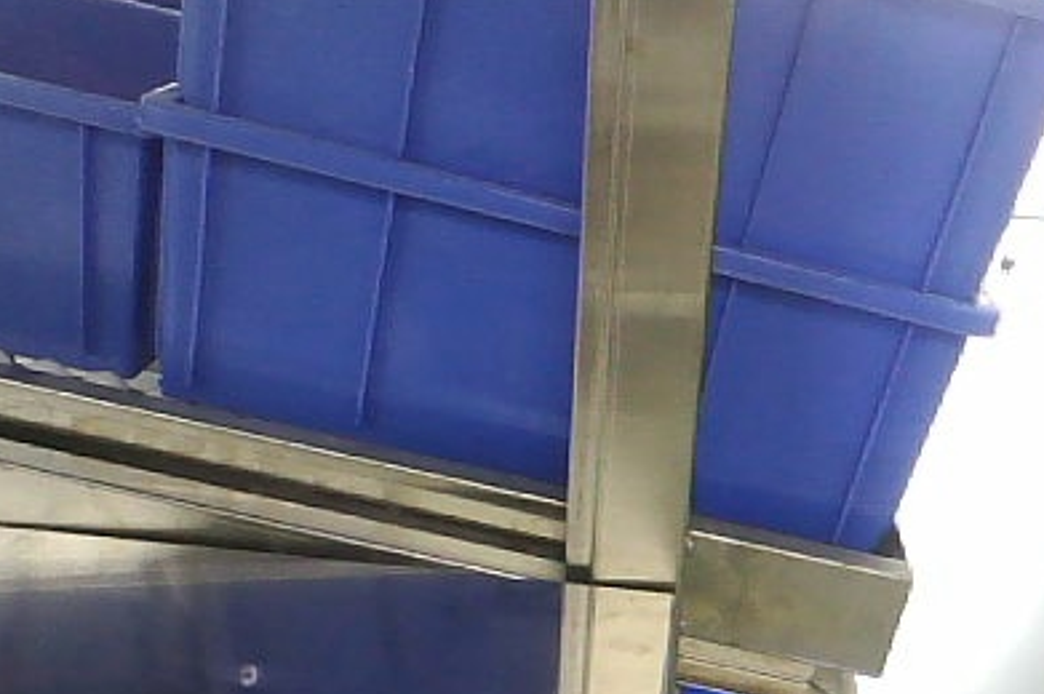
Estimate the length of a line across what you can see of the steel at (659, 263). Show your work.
Physical span ≈ 6.1 cm
Edge pixels: (583, 260), (708, 266)
Apparent span = √((708 − 583)² + (266 − 260)²) = 125 px
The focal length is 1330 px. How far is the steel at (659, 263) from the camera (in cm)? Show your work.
Depth = focal length × physical span / apparent span = 1330 × 6.1 / 125 = 64.9 cm
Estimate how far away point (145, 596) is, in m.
0.67
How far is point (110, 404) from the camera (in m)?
0.75
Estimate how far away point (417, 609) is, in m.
0.68
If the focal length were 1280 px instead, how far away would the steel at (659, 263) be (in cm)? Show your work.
Depth = focal length × physical span / apparent span = 1280 × 6.1 / 125 = 62.5 cm
